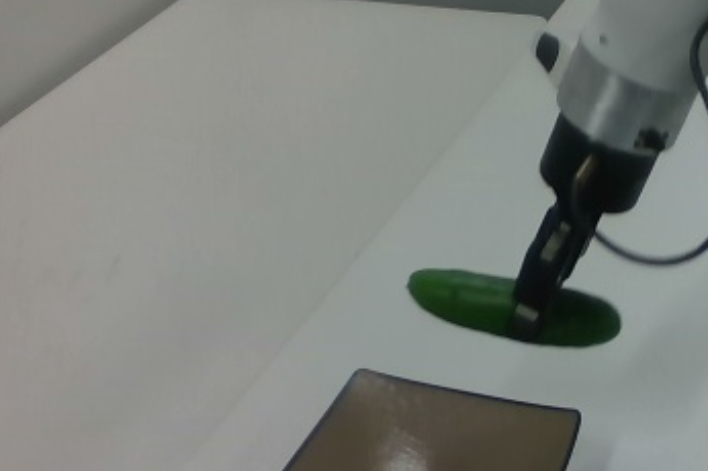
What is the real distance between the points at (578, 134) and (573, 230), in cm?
6.6
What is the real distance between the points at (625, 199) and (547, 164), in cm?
5.8
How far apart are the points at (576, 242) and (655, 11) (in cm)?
18.9
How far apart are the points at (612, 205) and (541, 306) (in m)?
0.088
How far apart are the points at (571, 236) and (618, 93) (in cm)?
11.2
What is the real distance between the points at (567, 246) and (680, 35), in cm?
17.2
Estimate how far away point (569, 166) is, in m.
0.838
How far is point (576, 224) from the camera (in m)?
0.856
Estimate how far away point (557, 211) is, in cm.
85.5
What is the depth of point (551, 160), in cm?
85.0
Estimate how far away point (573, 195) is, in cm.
84.5
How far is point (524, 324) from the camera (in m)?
0.911
